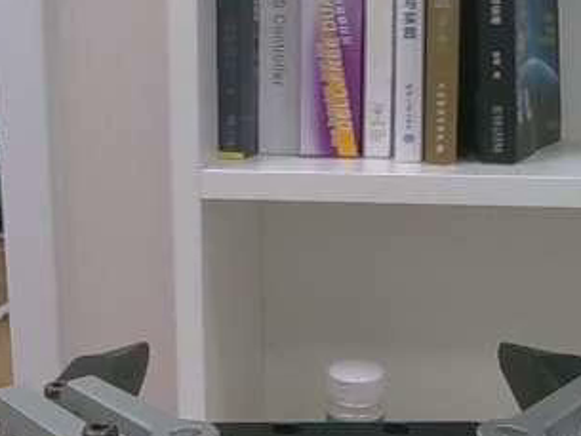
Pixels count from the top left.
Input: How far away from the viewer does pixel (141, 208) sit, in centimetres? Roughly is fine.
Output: 73
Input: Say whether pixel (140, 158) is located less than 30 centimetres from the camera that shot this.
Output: nope
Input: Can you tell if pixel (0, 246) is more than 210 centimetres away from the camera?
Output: yep
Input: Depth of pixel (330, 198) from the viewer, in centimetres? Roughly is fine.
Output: 45
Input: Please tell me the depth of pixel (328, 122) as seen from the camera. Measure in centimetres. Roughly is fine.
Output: 50
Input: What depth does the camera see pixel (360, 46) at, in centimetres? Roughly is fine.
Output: 49
